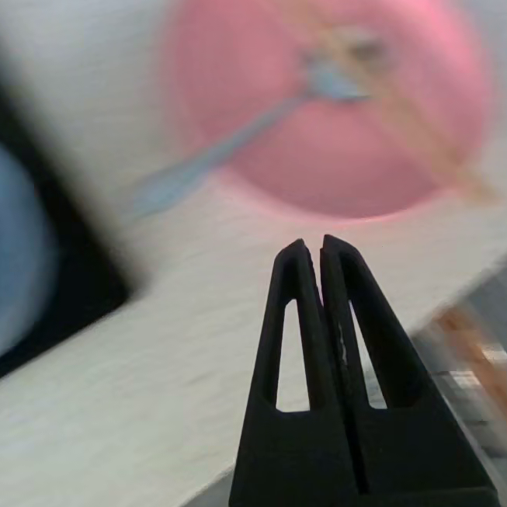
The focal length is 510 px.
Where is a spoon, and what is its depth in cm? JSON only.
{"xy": [167, 187], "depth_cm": 29.8}
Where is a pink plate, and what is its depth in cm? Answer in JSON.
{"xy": [325, 166], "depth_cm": 30.6}
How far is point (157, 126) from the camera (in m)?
0.309
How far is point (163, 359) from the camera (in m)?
0.269
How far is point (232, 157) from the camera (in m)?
0.294
